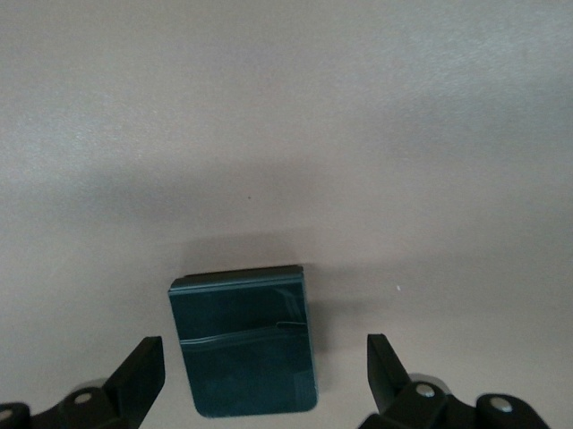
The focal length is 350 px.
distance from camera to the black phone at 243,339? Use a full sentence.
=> Looking through the camera, the black phone at 243,339 is about 7.2 inches away.
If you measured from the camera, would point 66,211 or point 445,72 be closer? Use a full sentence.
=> For point 66,211 versus point 445,72, closer to the camera is point 445,72.
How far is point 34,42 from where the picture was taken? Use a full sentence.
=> The camera is separated from point 34,42 by 6.6 inches.
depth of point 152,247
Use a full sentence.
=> The distance between the lens and point 152,247 is 7.5 inches.
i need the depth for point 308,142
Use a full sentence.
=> The camera is separated from point 308,142 by 6.9 inches.
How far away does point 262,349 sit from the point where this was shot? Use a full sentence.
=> The depth of point 262,349 is 7.2 inches.
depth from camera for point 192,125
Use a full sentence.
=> Measured from the camera, point 192,125 is 6.9 inches away.
